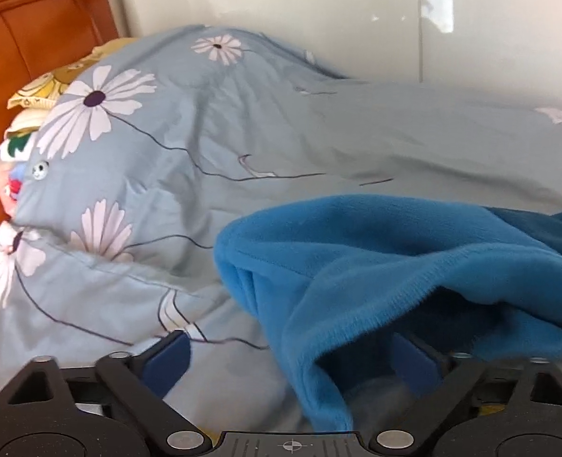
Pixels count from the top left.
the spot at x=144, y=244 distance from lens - 41 cm.
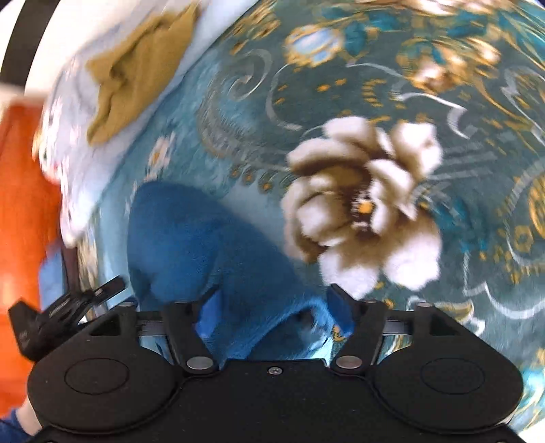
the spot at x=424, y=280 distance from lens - 17 cm.
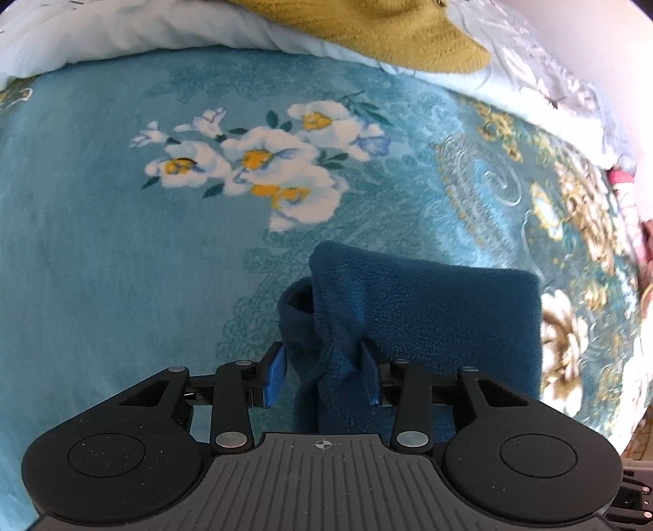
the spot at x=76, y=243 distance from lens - 17 cm.
